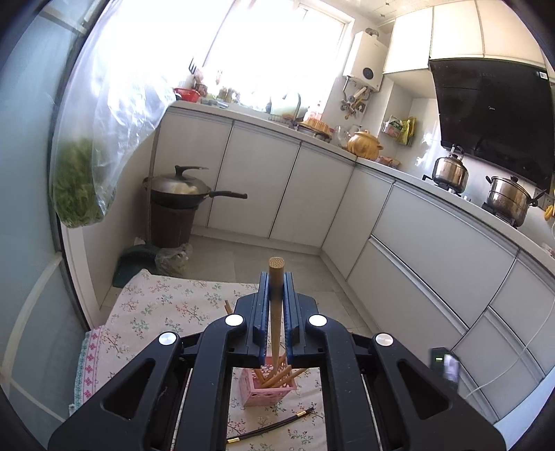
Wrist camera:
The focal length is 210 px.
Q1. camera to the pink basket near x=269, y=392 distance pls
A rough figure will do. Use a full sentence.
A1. The pink basket near x=269, y=392 has a depth from the camera of 272 mm.

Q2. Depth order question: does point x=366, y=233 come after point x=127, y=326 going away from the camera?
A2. yes

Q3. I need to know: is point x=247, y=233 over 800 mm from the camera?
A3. yes

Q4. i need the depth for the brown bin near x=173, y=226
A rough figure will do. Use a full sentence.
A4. Relative to the camera, the brown bin near x=173, y=226 sits at a depth of 920 mm.

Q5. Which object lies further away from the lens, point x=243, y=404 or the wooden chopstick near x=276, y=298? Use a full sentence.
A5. For point x=243, y=404 versus the wooden chopstick near x=276, y=298, the deeper object is point x=243, y=404.

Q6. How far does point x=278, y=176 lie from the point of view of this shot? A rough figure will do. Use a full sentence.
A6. Seen from the camera, point x=278, y=176 lies at a depth of 1220 mm.

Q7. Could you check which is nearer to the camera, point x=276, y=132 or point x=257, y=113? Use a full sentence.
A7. In the comparison between point x=276, y=132 and point x=257, y=113, the closer to the camera is point x=276, y=132.

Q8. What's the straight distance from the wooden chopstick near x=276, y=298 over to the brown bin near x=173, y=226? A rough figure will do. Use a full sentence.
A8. The actual distance between the wooden chopstick near x=276, y=298 and the brown bin near x=173, y=226 is close to 945 mm.

